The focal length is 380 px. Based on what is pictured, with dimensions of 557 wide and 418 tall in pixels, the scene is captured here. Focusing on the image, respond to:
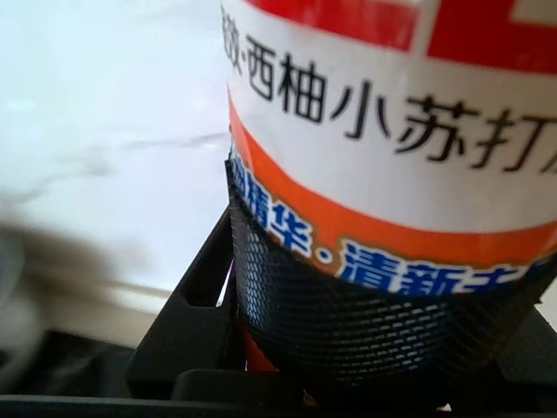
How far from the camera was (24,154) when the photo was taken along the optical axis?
0.396 meters

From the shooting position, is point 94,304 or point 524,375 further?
point 94,304

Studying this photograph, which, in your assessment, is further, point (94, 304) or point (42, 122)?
point (94, 304)

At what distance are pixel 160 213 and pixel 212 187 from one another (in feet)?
0.268

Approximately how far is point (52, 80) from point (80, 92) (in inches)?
0.94

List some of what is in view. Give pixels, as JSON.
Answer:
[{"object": "labelled bottle", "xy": [425, 146]}]

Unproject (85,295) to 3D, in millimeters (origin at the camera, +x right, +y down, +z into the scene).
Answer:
(-273, 123, 553)

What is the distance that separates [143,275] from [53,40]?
28.9cm

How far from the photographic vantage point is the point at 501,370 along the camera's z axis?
68 mm

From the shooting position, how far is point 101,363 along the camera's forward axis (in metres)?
0.481

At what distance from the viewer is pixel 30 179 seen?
16.62 inches

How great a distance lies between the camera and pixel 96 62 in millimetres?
293

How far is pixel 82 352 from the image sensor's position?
0.498 metres

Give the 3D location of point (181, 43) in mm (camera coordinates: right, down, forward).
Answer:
(-65, -113, 263)

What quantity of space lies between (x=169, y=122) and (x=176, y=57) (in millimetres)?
58

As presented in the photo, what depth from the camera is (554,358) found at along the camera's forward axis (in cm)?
7.0

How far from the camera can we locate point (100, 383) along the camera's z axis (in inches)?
18.20

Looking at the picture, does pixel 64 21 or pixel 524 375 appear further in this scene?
pixel 64 21
